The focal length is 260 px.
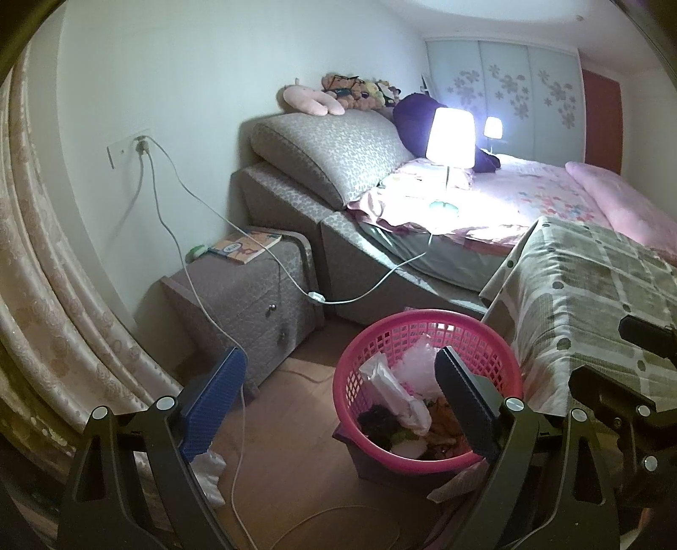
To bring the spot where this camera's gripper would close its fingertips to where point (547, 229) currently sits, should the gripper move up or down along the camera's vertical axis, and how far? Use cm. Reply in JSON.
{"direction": "up", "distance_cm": 12.9}

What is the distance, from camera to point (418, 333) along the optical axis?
341mm

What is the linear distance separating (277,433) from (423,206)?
3.073 feet

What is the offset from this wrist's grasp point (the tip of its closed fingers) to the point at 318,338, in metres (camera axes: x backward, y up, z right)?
(-0.951, -0.203, -0.085)

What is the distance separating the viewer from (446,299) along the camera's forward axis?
0.76 m

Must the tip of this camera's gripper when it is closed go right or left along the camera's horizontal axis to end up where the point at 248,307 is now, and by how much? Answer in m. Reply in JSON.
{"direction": "left", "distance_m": 0.275}

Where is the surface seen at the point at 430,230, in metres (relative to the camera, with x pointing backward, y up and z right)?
(-0.778, 0.161, 0.290)

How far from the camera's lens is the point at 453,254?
75.3cm

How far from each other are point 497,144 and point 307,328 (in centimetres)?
346.0

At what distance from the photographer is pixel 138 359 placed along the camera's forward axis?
19.50 inches

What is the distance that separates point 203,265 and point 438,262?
787 millimetres

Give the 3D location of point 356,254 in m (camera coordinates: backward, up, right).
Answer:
(-0.873, 0.092, 0.059)

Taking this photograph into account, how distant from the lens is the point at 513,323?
353 mm

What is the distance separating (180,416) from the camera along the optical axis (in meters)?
0.06

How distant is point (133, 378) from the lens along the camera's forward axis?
18.58 inches

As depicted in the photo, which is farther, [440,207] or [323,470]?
[440,207]

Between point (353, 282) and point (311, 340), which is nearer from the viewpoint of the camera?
point (353, 282)

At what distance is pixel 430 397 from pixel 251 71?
132.4 centimetres

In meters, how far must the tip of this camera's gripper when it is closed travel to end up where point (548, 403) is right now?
0.20

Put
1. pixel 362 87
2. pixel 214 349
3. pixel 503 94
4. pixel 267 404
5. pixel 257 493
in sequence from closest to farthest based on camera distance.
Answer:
pixel 257 493 < pixel 214 349 < pixel 267 404 < pixel 362 87 < pixel 503 94

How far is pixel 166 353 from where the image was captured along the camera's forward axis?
33.92 inches

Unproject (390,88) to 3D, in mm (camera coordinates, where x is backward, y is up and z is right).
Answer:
(-1699, 1591, 428)

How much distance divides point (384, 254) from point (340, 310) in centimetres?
34.2

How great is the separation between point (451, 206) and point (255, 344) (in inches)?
32.88

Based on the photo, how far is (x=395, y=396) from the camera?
272 millimetres

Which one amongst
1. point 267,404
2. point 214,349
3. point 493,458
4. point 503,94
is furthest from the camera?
point 503,94

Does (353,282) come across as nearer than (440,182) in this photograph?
Yes
